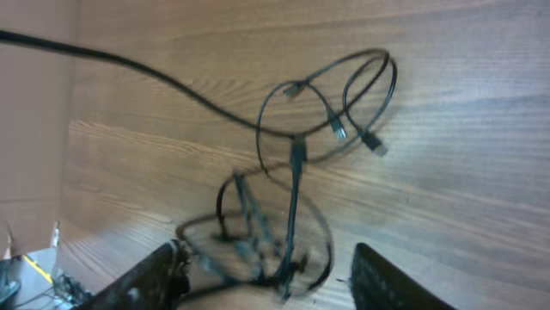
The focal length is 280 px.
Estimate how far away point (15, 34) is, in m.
0.68
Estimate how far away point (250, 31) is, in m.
0.48
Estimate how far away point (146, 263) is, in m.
0.07
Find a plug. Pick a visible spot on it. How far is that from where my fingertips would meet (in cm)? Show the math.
Where the fingertips would meet: at (271, 256), depth: about 9.5 cm
Plug: at (373, 142), depth: about 37.3 cm
Ahead = object depth - fingertip depth = 37.3 - 9.5 = 27.8 cm
Right of the fingertips: about 13.6 cm
Down from the fingertips: about -5.0 cm
Straight-line distance = sqrt(ahead^2 + right^2 + down^2) = sqrt(27.8^2 + 13.6^2 + (-5.0)^2) = 31.3 cm
